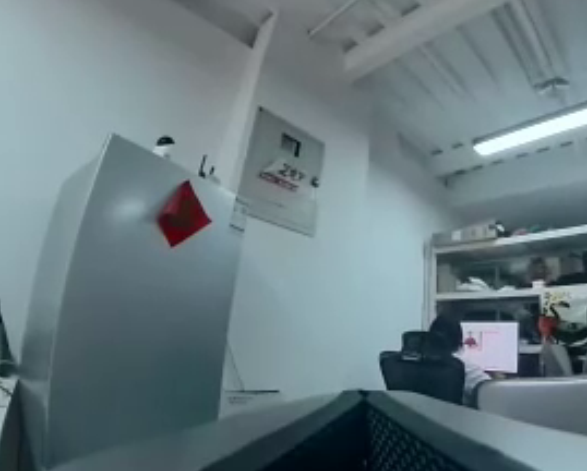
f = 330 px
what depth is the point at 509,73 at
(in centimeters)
I'd say 191.5 cm.
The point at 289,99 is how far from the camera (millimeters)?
Approximately 1820 mm.
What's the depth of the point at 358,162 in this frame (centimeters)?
Around 210.7 cm.
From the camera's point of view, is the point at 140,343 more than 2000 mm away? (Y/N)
N
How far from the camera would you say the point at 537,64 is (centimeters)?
I'd say 174.3 cm.
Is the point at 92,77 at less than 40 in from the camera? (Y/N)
N
